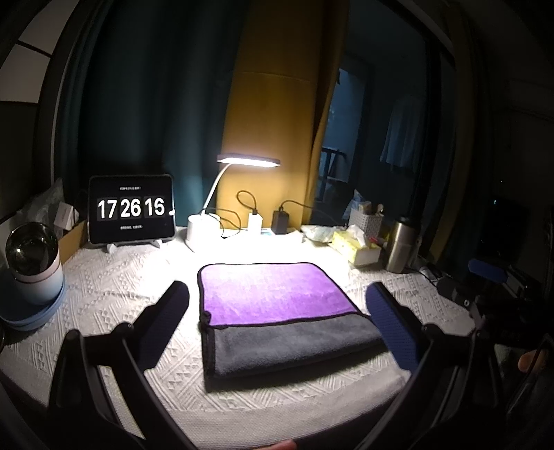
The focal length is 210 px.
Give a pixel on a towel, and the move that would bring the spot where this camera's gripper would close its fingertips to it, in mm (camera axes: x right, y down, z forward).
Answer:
(273, 294), offset (-4, 106, 275)

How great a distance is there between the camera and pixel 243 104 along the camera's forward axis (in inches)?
20.07

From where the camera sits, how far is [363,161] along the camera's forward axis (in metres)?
2.213

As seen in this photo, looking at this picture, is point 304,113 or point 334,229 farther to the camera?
point 334,229

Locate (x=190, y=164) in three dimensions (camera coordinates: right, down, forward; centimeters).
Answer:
(-23.9, -16.5, 54.7)

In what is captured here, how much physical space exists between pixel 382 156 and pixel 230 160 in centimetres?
202.7

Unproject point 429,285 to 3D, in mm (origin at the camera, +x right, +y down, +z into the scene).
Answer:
(446, 180, 479)

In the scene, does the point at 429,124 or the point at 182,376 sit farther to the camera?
the point at 429,124

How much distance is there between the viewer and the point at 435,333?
62 mm

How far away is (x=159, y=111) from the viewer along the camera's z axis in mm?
461

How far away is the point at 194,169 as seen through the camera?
1.831ft

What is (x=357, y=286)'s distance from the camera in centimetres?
47.5

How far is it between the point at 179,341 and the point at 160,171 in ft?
1.516

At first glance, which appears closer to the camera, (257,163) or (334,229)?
(257,163)

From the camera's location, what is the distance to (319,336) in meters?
0.299

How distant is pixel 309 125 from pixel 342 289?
1.461ft

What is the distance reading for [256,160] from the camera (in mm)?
421

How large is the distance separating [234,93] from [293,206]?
0.388 m

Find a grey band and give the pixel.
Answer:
(295, 340)
